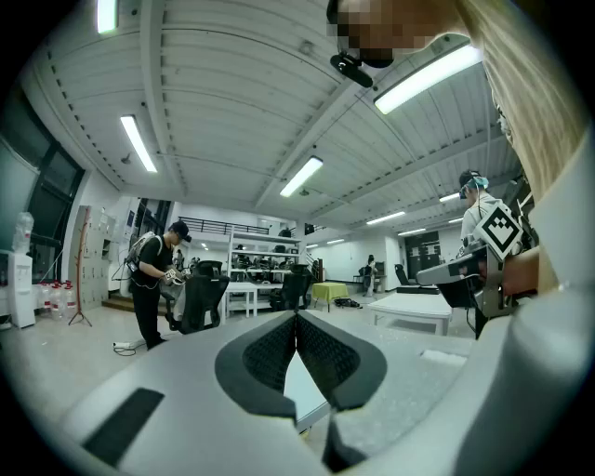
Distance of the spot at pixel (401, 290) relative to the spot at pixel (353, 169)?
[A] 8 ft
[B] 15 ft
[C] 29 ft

[A] 8 ft

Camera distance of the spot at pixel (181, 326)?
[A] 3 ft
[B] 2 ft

[A] 3 ft

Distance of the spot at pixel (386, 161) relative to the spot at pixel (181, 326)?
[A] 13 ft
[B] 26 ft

[A] 13 ft

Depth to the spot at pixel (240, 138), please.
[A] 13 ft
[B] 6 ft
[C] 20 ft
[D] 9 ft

[B] 6 ft

